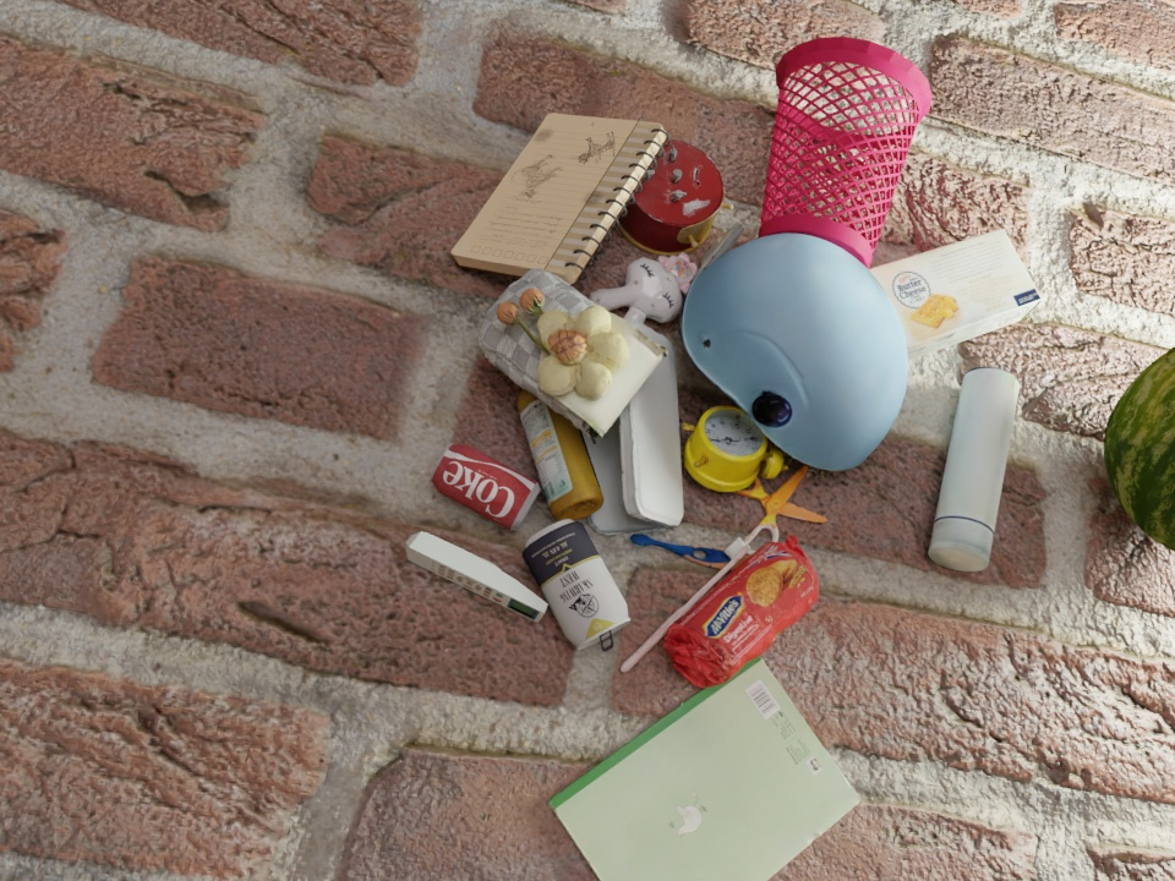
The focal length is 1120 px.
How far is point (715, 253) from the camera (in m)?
1.235
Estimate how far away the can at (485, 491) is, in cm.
108.6
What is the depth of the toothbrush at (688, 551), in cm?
114.6
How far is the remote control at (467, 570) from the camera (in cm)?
105.7
